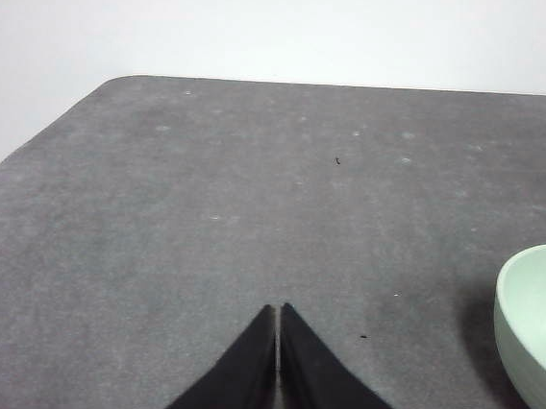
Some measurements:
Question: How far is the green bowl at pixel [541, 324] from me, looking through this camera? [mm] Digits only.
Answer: 262

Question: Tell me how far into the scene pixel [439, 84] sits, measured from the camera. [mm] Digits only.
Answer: 706

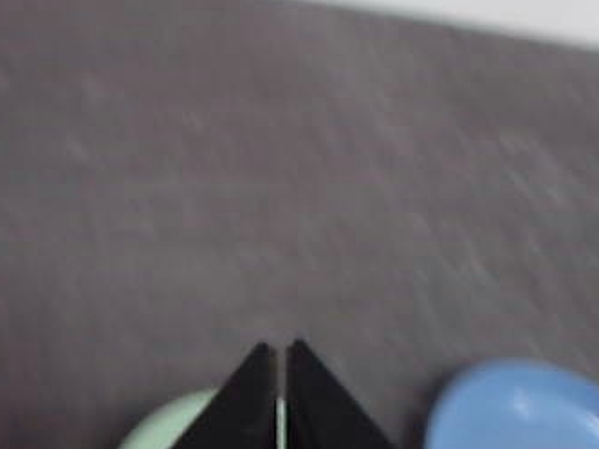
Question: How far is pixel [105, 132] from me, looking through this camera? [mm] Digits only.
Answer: 577

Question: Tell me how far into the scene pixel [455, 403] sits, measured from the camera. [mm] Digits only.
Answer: 492

